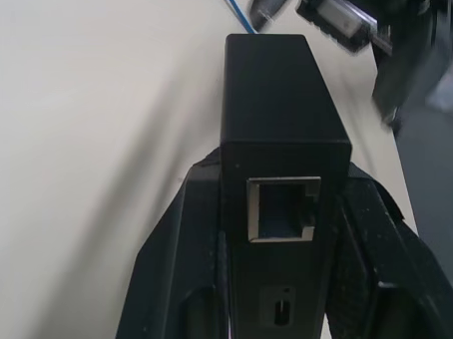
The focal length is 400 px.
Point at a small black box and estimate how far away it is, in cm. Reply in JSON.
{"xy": [285, 146], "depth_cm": 6.5}
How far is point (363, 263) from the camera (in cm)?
6.1
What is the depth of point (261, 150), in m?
0.065
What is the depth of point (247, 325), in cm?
8.1
